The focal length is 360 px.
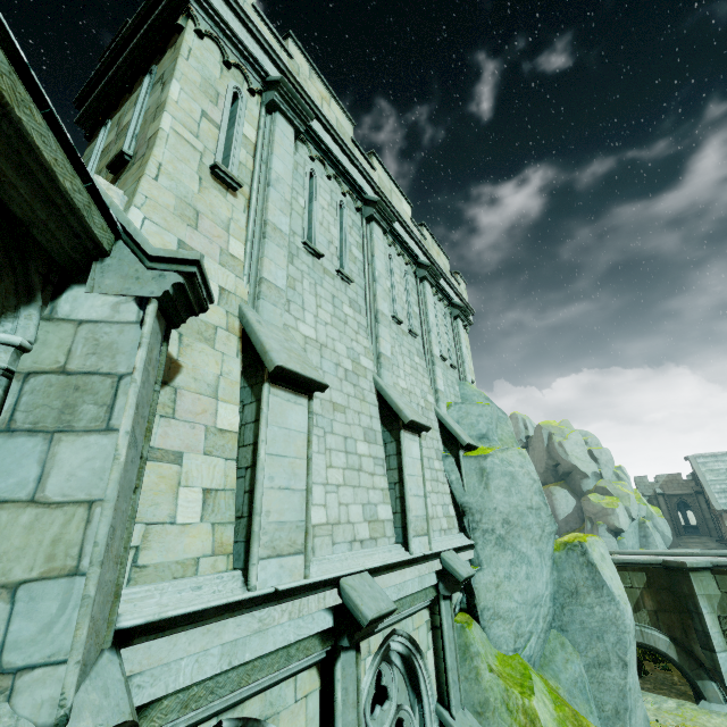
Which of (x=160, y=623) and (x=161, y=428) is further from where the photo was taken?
(x=161, y=428)

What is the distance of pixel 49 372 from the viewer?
2.58 meters

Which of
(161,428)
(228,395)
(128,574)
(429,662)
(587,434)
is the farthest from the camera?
(587,434)

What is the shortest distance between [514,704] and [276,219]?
31.3 ft

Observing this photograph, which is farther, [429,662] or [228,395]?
[429,662]

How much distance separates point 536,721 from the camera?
6.40m

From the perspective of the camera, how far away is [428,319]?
37.4 ft

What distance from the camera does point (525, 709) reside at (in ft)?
21.5

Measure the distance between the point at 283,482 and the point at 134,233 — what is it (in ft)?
9.43

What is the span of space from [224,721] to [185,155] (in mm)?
6539

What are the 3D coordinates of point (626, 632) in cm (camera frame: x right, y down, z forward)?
(592, 605, 819)

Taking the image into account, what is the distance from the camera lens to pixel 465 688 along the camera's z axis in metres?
6.87

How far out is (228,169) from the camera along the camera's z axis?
5758 millimetres

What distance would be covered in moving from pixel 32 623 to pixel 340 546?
3.61 m

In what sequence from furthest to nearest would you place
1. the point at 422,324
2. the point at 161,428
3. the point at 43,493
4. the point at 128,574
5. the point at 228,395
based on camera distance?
the point at 422,324
the point at 228,395
the point at 161,428
the point at 128,574
the point at 43,493

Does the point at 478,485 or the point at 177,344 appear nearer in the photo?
the point at 177,344

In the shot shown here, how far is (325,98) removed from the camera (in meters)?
8.98

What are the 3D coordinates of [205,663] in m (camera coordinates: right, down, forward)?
(-1.35, 2.56, 3.10)

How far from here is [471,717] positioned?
6.40 meters

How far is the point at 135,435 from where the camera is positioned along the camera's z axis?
278 centimetres

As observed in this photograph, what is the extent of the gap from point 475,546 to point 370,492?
13.1 feet

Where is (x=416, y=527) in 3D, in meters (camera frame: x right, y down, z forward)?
(0.95, 2.94, 6.51)

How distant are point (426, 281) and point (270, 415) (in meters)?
9.06
